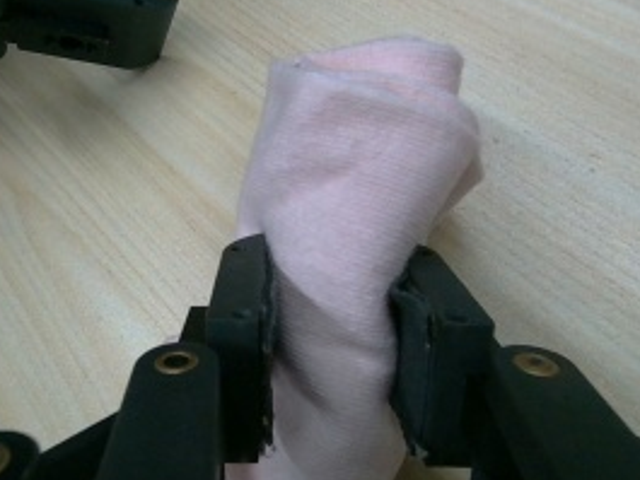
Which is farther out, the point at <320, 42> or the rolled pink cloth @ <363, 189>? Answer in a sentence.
The more distant is the point at <320, 42>.
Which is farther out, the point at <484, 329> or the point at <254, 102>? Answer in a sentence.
The more distant is the point at <254, 102>.
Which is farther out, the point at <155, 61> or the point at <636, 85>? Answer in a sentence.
The more distant is the point at <155, 61>.
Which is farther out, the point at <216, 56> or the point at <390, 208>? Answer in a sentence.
The more distant is the point at <216, 56>.
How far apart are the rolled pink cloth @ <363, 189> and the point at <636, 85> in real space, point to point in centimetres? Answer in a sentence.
That's roughly 7.9 cm.
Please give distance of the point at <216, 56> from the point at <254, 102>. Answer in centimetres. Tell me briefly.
2.2 cm or so.
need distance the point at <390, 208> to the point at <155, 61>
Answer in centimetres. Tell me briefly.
Around 10.8 cm.
